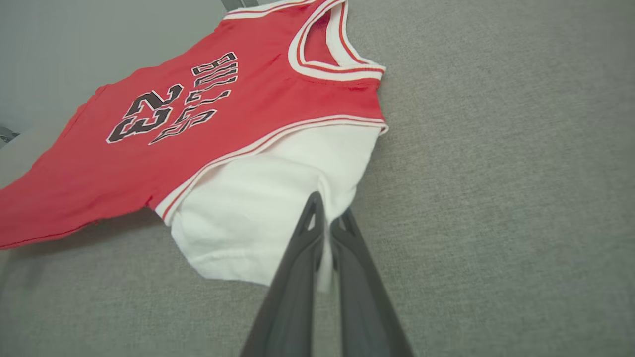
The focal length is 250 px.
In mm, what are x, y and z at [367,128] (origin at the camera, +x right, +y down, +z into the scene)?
(35, -34, 172)

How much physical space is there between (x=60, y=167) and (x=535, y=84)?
46.7cm

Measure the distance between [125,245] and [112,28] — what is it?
648 millimetres

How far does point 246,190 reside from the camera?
138 millimetres

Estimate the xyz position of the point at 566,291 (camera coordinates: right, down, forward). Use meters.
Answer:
(0.127, 0.058, 0.118)

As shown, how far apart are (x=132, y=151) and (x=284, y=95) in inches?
6.39

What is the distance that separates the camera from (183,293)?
17.2 centimetres

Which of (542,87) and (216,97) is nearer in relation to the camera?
(542,87)

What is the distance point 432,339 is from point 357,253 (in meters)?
0.095

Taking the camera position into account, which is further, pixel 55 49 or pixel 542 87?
pixel 55 49

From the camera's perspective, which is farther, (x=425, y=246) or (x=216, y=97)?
(x=216, y=97)

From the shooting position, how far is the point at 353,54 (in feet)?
0.773

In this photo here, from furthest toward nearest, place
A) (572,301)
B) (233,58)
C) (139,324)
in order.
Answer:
(233,58), (139,324), (572,301)

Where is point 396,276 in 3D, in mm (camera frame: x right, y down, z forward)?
(46, 58, 142)

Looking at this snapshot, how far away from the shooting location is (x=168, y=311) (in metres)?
0.170

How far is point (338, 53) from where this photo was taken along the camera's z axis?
9.44 inches

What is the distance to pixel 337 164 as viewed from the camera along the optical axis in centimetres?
14.7

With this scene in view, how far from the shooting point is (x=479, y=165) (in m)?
0.158

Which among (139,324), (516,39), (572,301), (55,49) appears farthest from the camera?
(55,49)

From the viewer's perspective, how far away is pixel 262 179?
0.456 ft

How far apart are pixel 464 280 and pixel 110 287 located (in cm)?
25.5

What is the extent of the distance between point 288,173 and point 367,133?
6.6cm

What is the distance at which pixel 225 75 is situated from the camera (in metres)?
0.273
